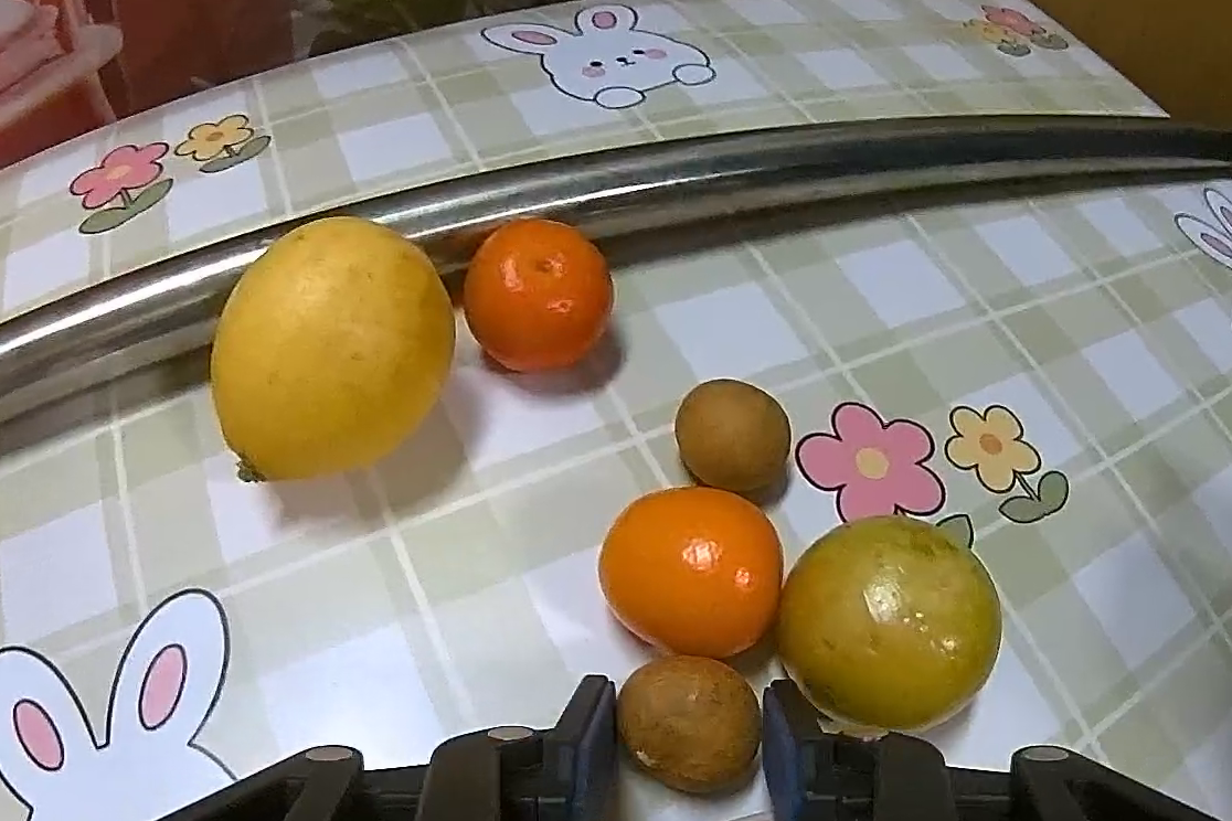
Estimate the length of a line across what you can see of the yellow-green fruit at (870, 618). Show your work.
Physical span ≈ 4.4 cm
Opposite edges: (781, 591), (997, 657)
Span in pixels = √((997 − 781)² + (657 − 591)²) = 226 px
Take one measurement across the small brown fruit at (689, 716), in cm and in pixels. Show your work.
Physical span ≈ 2.6 cm
Opposite edges: (689, 657), (689, 795)
Span in pixels = 795 − 657 = 138 px
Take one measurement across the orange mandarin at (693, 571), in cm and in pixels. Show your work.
Physical span ≈ 3.6 cm
Opposite edges: (598, 558), (782, 584)
Span in pixels = √((782 − 598)² + (584 − 558)²) = 186 px
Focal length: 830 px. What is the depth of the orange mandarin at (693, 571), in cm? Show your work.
Depth = focal length × physical span / span in pixels = 830 × 3.6 / 186 = 16.1 cm
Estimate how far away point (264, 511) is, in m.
0.169
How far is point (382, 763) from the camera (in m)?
0.149
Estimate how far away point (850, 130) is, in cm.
23.4
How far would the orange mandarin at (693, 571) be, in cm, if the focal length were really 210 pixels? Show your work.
Depth = focal length × physical span / span in pixels = 210 × 3.6 / 186 = 4.1 cm
